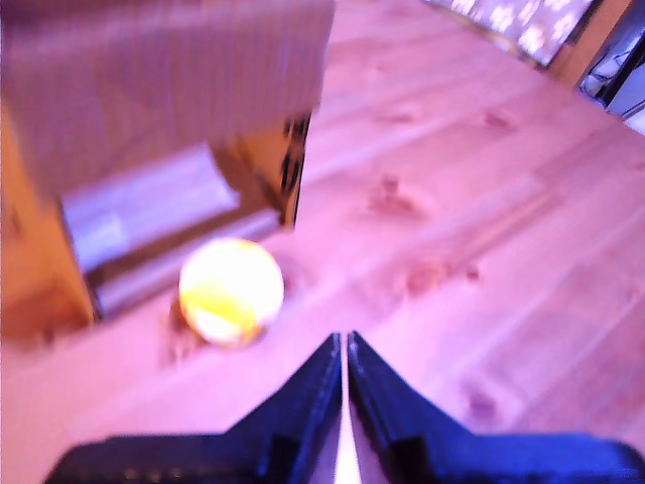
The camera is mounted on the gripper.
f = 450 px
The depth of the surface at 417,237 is 34.8cm.
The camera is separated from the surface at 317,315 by 28.9cm.
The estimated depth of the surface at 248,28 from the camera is 19.5cm.
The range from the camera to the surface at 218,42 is 19.0cm.
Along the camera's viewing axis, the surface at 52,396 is 23.2cm out.
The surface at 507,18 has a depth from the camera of 62.2cm.
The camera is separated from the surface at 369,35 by 54.6cm.
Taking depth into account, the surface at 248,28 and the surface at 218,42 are 1.5cm apart.
